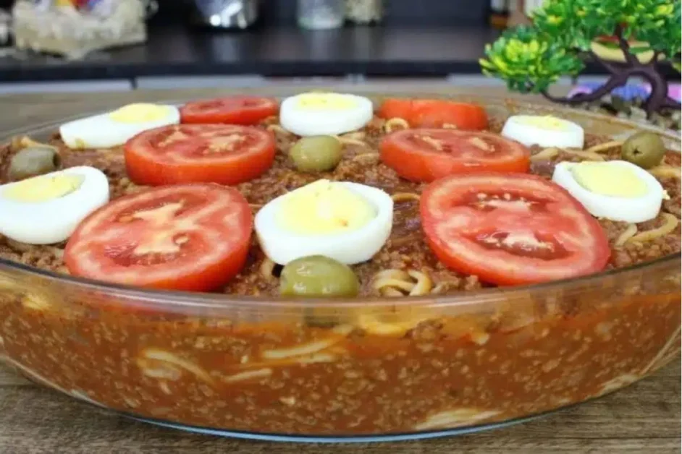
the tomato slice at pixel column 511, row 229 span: 6 cm
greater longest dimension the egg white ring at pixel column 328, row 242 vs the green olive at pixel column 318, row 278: the egg white ring
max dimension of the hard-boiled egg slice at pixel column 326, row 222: 5 cm
